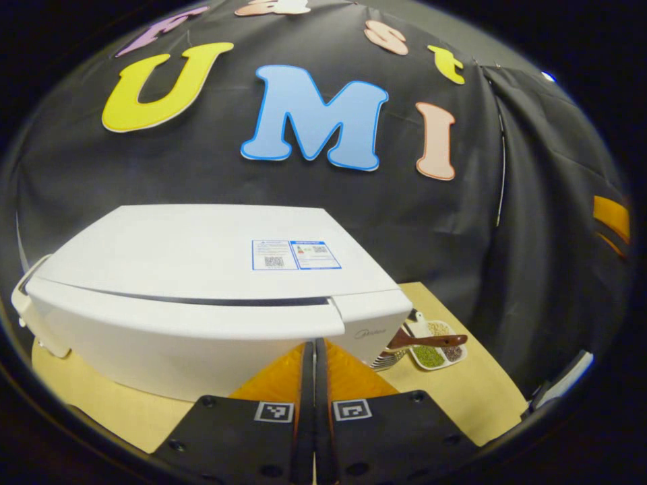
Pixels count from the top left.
Q: what's the gap in depth from the brown wooden handle located at (427, 340) to the spot at (311, 212)
A: 10.8 centimeters
Q: Estimate the distance between the camera and the white box-shaped microwave oven located at (201, 283).
A: 16.2 centimeters
Q: What's the range from the camera to the spot at (234, 340)?
A: 12.9 centimeters
Q: Does the spot at (427, 157) lie farther from the camera than the spot at (271, 358)? Return a boolean.
A: True
Q: What depth would a depth sensor at the camera report for the spot at (275, 107)?
A: 39.9 centimeters
Q: Report the depth value at the spot at (247, 398).
A: 6.9 centimeters
Q: For this image, determine the depth of the spot at (292, 376).
A: 9.2 centimeters
Q: Using depth, how far is the brown wooden handle located at (427, 340) from the spot at (234, 340)?
A: 28.1 centimeters
